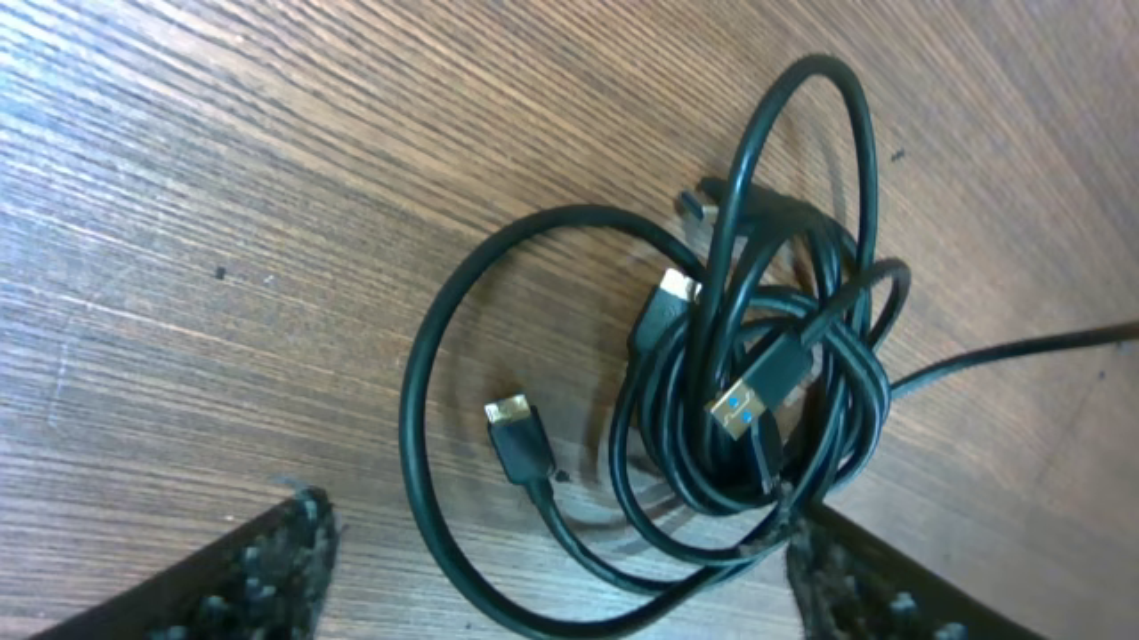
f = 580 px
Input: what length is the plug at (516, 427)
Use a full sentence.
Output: Physically, the plug at (516, 427) is about 2.5 cm in length.
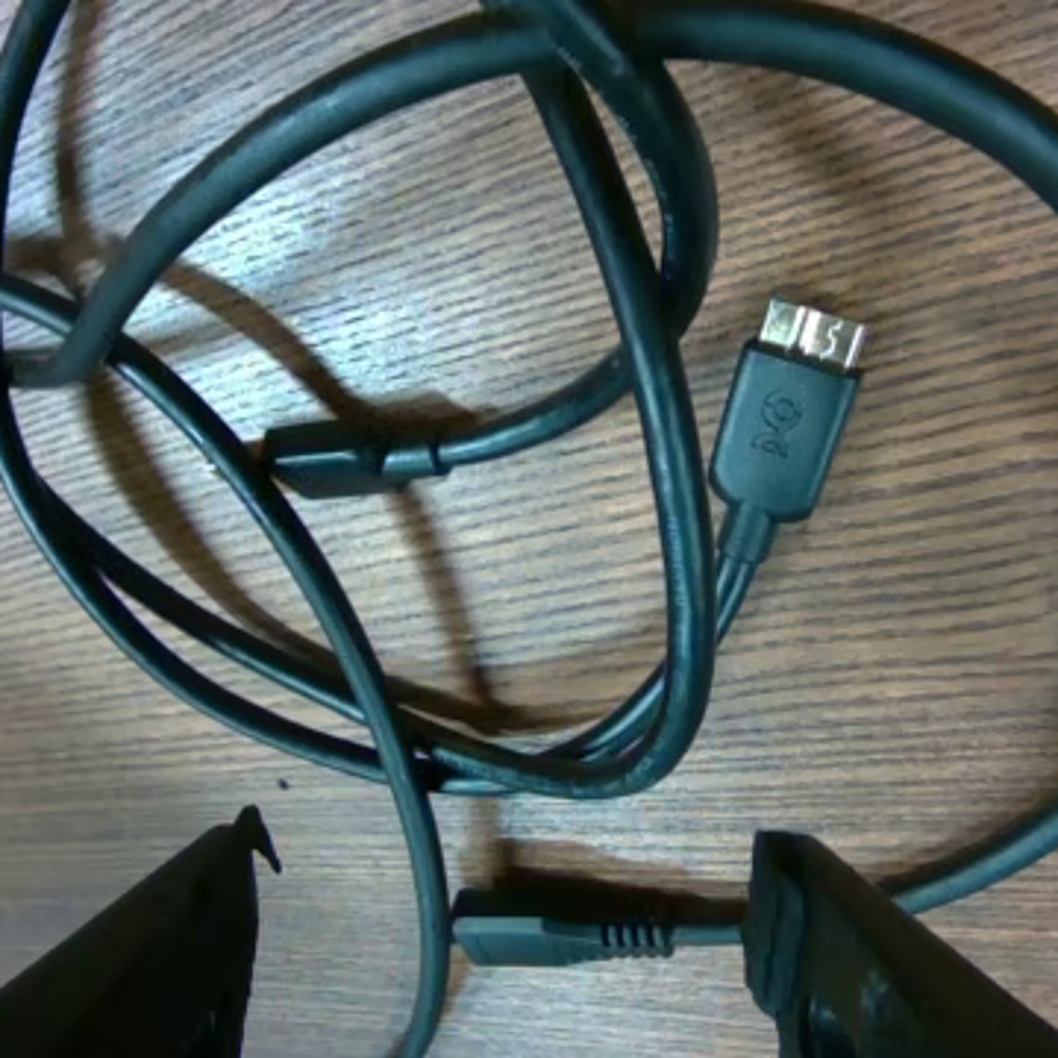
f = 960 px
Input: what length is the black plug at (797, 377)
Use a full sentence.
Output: Physically, the black plug at (797, 377) is about 3.4 cm in length.
